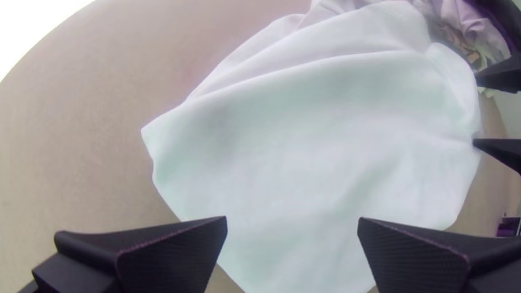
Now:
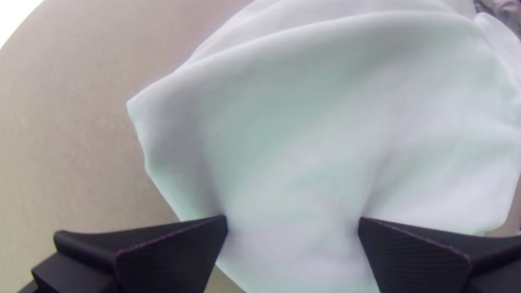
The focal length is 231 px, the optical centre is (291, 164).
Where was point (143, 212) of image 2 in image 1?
[149, 219]
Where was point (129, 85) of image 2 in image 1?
[137, 119]
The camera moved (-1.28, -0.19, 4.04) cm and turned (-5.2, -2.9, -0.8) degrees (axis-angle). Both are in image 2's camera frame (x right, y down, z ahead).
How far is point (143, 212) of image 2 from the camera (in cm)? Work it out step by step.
Match in image 1: (149, 219)
Lens distortion: too large to triangulate
Depth ~ 10.8 cm
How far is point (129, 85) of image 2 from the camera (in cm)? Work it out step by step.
Match in image 1: (137, 119)
Lens distortion: too large to triangulate
Depth ~ 10.7 cm
